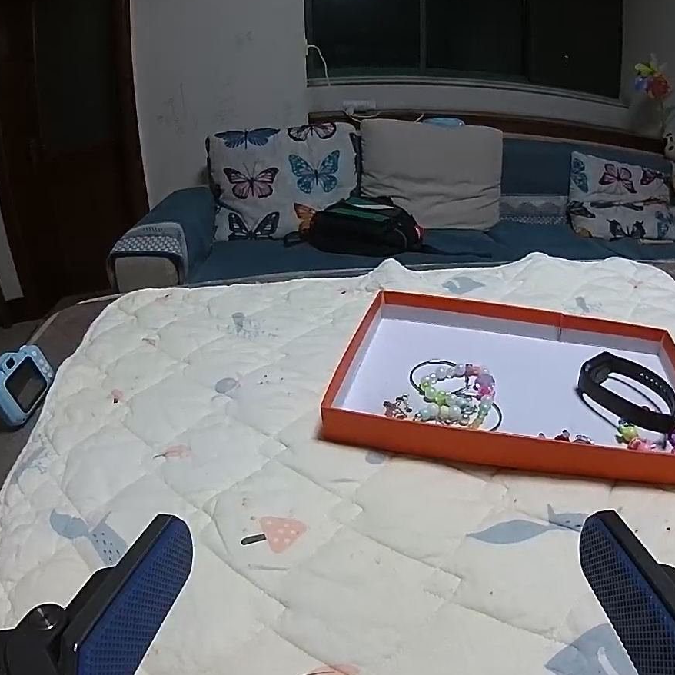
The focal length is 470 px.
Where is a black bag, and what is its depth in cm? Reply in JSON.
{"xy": [359, 225], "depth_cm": 157.0}
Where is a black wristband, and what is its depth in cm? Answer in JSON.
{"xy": [603, 364], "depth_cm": 38.4}
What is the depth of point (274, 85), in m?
1.740
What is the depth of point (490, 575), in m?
0.242
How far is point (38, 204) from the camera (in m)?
1.814
